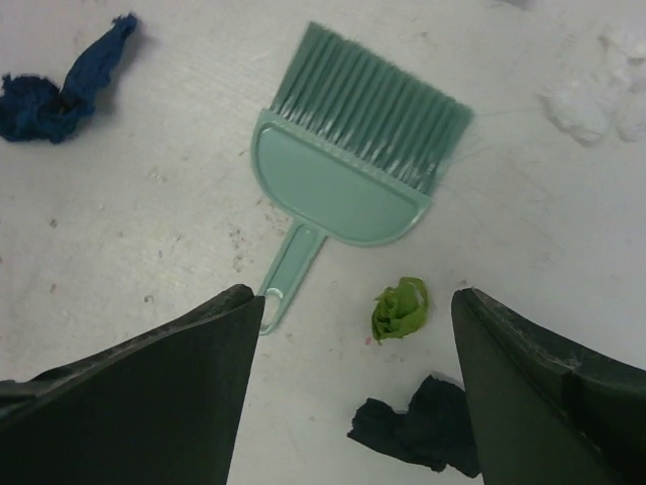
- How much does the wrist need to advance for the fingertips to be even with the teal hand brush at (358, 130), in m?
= 0.155
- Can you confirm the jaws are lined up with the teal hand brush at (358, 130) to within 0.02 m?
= No
